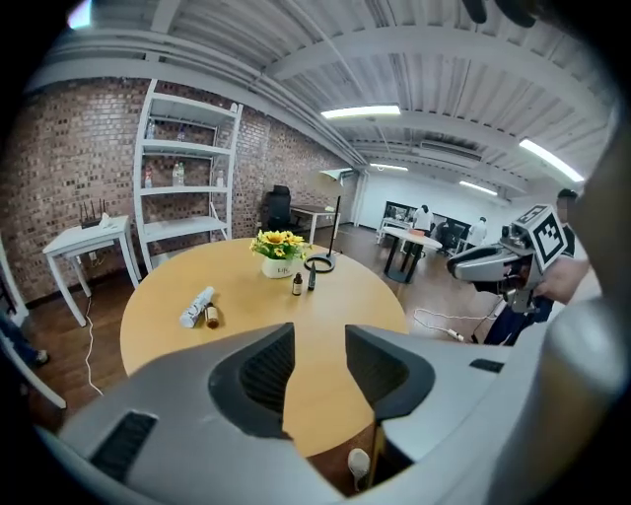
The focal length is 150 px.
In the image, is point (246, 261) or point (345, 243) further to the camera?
point (345, 243)

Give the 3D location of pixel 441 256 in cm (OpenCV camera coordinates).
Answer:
(410.3, 30.0, 419.7)

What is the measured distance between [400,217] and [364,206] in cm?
149.6

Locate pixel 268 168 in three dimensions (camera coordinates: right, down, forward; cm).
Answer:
(-93.2, -147.4, 247.3)

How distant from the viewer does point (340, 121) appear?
8.699ft

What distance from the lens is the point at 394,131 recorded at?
9.202 ft

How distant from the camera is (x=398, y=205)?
513.0 centimetres

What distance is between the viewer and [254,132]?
197.7cm

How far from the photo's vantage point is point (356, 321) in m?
0.420

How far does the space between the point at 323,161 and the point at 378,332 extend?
14.325ft

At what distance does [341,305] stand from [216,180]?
7.738 ft

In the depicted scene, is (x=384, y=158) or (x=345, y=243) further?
(x=384, y=158)

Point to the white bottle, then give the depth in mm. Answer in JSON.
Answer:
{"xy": [195, 307], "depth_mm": 302}

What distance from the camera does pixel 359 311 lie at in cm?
46.3

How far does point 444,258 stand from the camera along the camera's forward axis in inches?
159.15

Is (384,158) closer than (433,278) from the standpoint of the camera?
No

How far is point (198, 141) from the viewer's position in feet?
4.505

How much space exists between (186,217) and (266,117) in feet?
6.864
